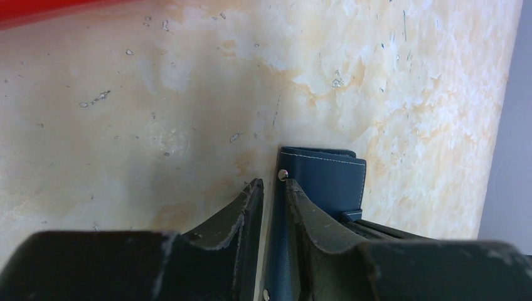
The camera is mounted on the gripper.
how much further forward from the gripper tips to the silver stud at [283, 174]
Give it in cm. Format: JSON -> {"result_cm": 1}
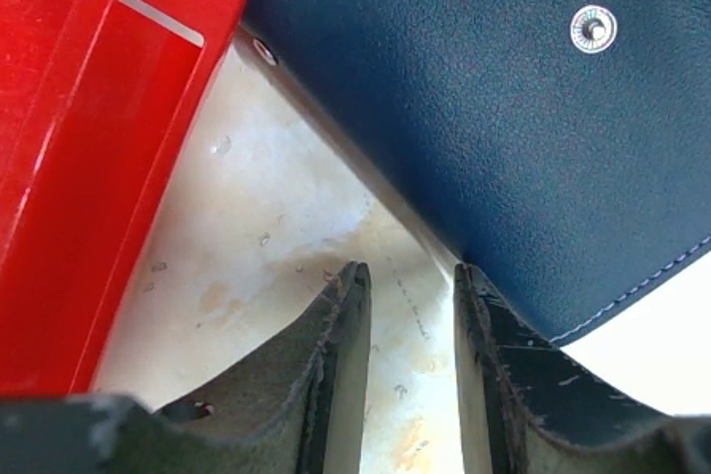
how much further forward from the gripper tips to the card holder at [503, 18]
Give it in cm. Format: JSON -> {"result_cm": 3}
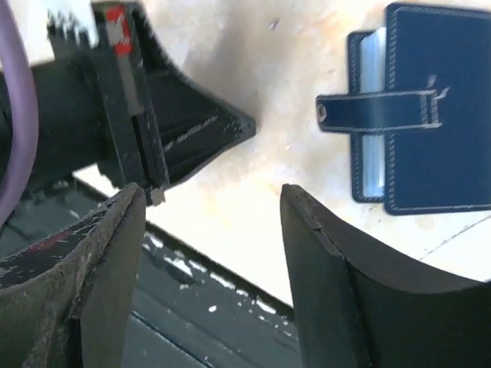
how much further forward from the gripper tips to the wallet at [416, 112]
Give it in cm. Format: JSON -> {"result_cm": 6}
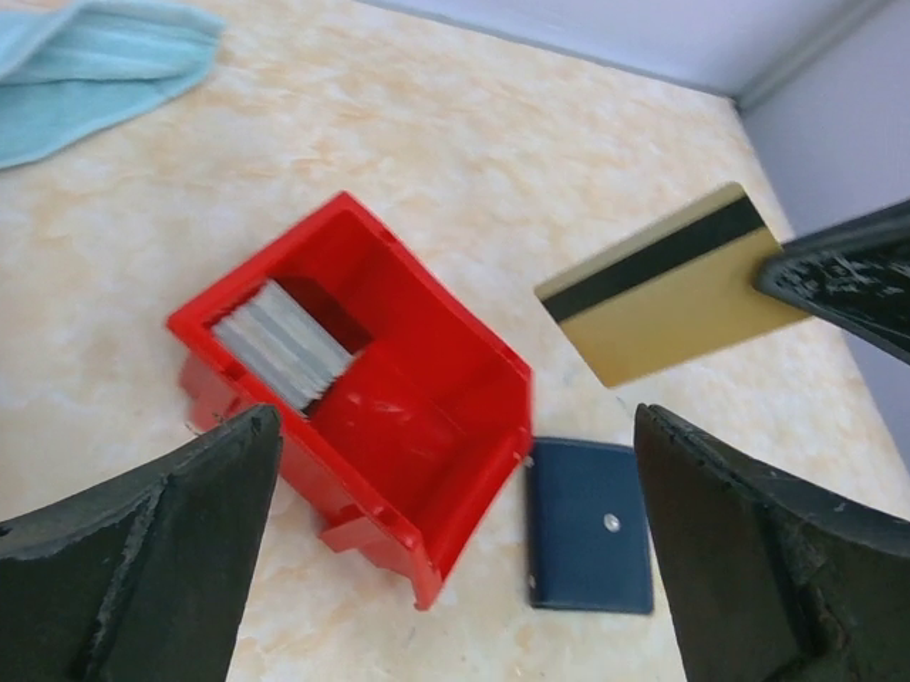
how much further forward from the gripper tips to the red bin at [405, 451]
Give it in cm. Format: JSON -> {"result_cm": 10}
